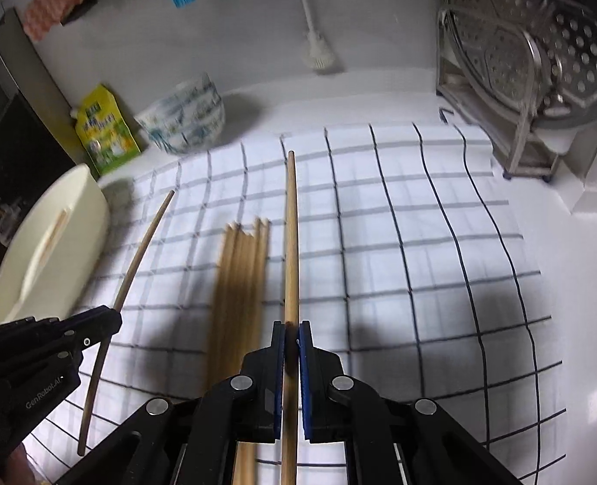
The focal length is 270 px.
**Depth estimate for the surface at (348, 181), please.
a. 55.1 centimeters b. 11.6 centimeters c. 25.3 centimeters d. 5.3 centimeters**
c

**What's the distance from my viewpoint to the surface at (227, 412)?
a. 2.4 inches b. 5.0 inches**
a

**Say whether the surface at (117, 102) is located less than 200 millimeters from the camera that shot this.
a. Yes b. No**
b

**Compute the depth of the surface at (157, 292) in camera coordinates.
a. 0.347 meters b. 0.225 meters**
b

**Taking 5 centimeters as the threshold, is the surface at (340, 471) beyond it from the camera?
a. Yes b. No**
a

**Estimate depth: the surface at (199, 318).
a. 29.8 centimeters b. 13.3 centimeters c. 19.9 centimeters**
c

